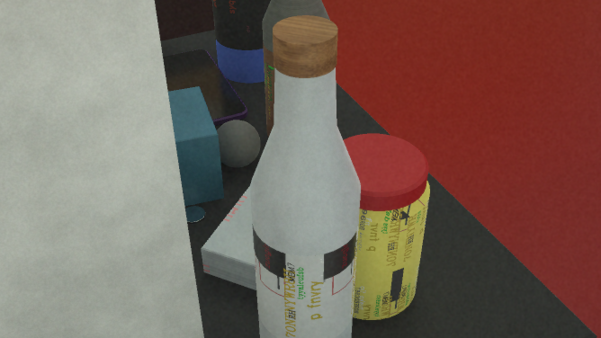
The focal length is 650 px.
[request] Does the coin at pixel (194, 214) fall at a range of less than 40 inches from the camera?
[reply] yes
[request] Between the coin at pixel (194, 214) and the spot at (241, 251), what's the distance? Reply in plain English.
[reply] A string stretched from the coin at pixel (194, 214) to the spot at (241, 251) would measure 3.3 inches.
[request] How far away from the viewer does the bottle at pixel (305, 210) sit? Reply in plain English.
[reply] Relative to the camera, the bottle at pixel (305, 210) sits at a depth of 13.0 inches.
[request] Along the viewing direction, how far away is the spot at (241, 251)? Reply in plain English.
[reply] Relative to the camera, the spot at (241, 251) sits at a depth of 18.6 inches.
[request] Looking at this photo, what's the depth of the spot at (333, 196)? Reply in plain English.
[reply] In this image, the depth of the spot at (333, 196) is roughly 13.0 inches.
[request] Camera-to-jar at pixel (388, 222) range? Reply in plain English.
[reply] From the lens, the jar at pixel (388, 222) is about 15.5 inches away.
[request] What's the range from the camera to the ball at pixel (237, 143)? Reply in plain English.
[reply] The ball at pixel (237, 143) appears at a camera distance of 22.2 inches.
